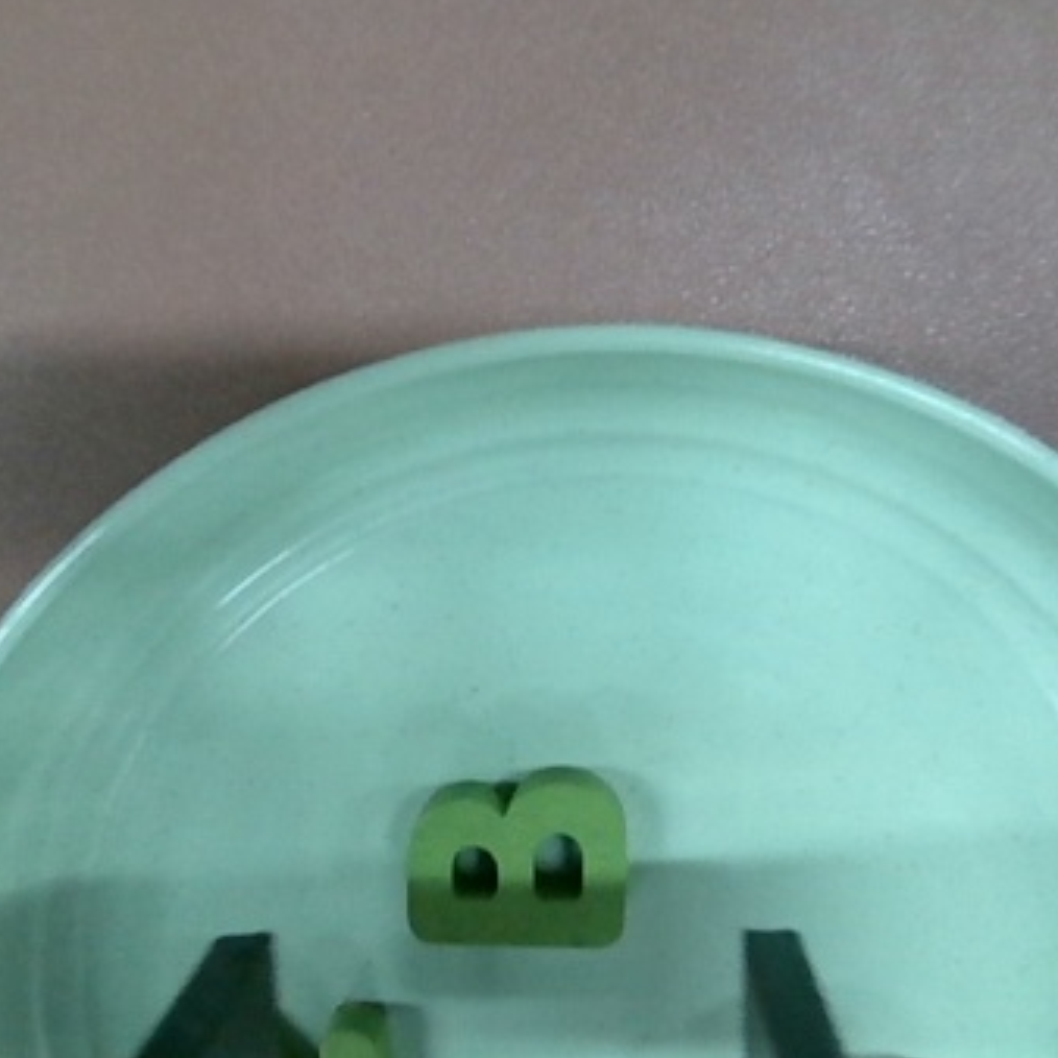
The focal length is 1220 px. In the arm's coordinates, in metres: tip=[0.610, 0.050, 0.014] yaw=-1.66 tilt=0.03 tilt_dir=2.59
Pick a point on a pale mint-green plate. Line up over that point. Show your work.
Pale mint-green plate: at (611, 461)
Where the gripper would land: (509, 966)
Error right in the image ≈ 0.015 m
Error up in the image ≈ 0.071 m
Image right, in the arm's axes = (cos(yaw), sin(yaw)) = (cos(-1.66), sin(-1.66)) = (-0.089, -0.996)
Image up, in the arm's axes = (-sin(yaw), cos(yaw)) = (0.996, -0.089)
Move = error right · image right + error up · image up = 0.015 · (-0.089, -0.996) + 0.071 · (0.996, -0.089) = (0.069, -0.021) m
Target = tip + move = (0.610, 0.050) + (0.069, -0.021) = (0.679, 0.029) m
Length of the move = √(0.069² + (-0.021)²) = 0.072 m
Lined up already (within 0.02 m)? 0.072 ≥ 0.02, so no
